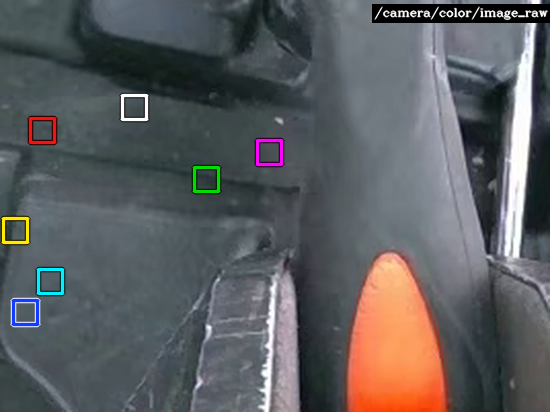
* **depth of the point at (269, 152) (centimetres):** 12
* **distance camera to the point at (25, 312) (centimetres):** 10
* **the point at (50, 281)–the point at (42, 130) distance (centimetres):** 2
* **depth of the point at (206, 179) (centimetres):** 11
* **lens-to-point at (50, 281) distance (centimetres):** 10
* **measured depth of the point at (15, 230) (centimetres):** 10
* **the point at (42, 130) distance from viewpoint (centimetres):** 11
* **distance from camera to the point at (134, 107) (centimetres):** 11
